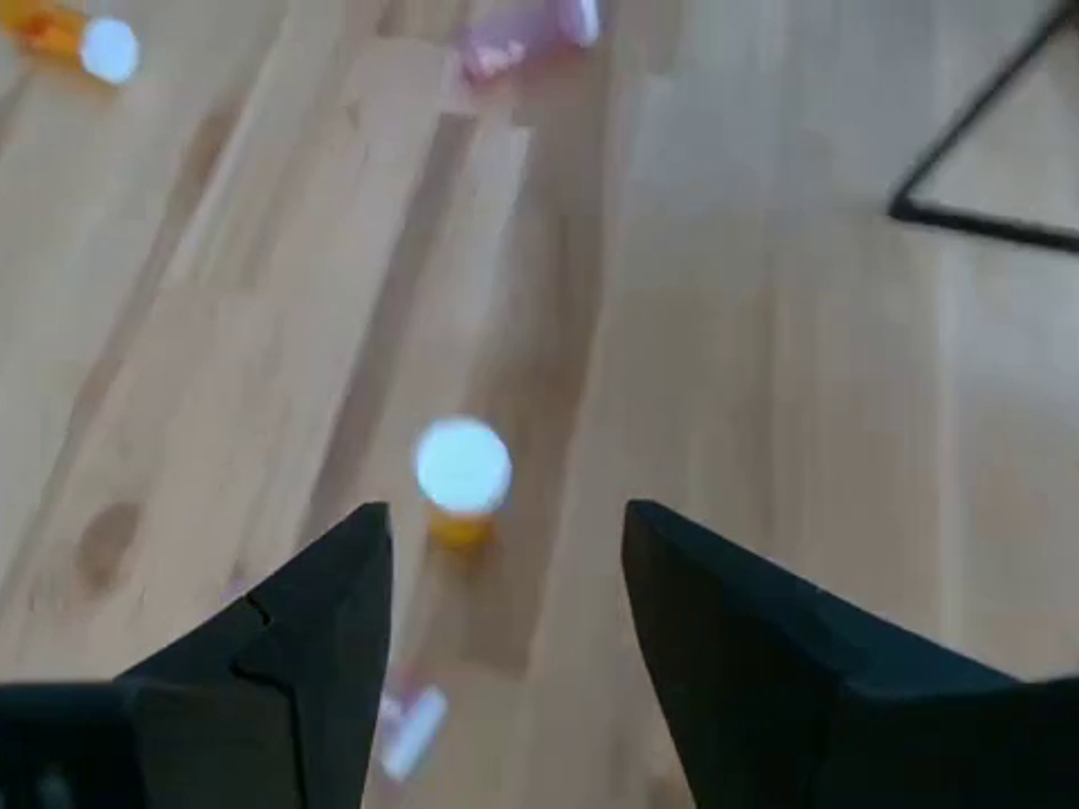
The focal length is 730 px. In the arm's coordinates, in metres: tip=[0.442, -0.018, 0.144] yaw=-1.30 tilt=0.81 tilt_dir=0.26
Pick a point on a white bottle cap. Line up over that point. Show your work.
White bottle cap: at (109, 41)
Going straight down, the gripper lands at: (477, 652)
Error right in the picture ≈ -0.164 m
Error up in the picture ≈ 0.255 m
Picture right, in the arm's axes = (cos(yaw), sin(yaw)) = (cos(-1.30), sin(-1.30)) = (0.267, -0.964)
Picture up, in the arm's axes = (-sin(yaw), cos(yaw)) = (0.964, 0.267)
Move = error right · picture right + error up · picture up = -0.164 · (0.267, -0.964) + 0.255 · (0.964, 0.267) = (0.202, 0.226) m
Goal = tip + move = (0.442, -0.018) + (0.202, 0.226) = (0.644, 0.208) m
Distance to move = √(0.202² + 0.226²) = 0.303 m
Lined up already (within 0.02 m)? 0.303 ≥ 0.02, so no
